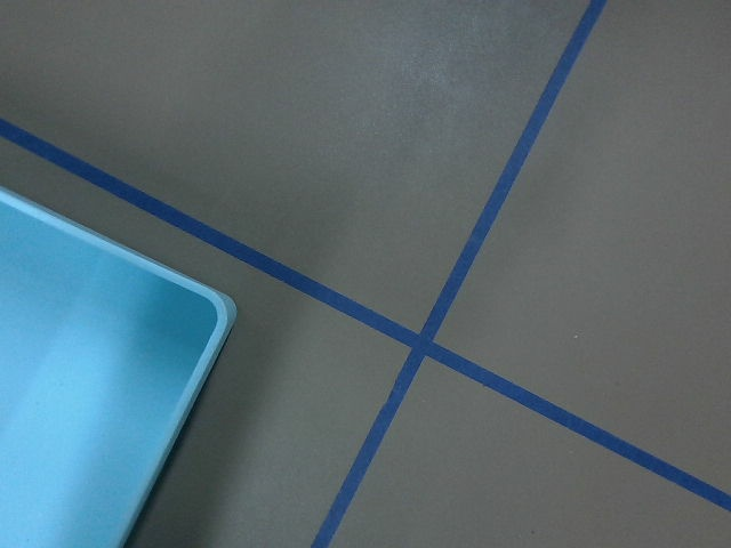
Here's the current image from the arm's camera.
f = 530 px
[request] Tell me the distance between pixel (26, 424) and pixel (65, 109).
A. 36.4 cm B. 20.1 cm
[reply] B. 20.1 cm
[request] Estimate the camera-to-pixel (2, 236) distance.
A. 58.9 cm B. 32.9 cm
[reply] B. 32.9 cm
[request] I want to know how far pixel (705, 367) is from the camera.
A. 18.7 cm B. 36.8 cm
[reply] B. 36.8 cm
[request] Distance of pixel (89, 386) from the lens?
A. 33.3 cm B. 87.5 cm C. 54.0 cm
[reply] A. 33.3 cm
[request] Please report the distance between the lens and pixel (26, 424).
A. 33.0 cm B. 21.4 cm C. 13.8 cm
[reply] A. 33.0 cm
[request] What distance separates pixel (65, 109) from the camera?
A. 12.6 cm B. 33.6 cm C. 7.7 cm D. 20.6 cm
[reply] B. 33.6 cm
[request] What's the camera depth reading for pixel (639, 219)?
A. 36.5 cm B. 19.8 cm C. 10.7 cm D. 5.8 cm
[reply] A. 36.5 cm
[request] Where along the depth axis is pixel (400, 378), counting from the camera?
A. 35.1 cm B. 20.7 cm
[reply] A. 35.1 cm
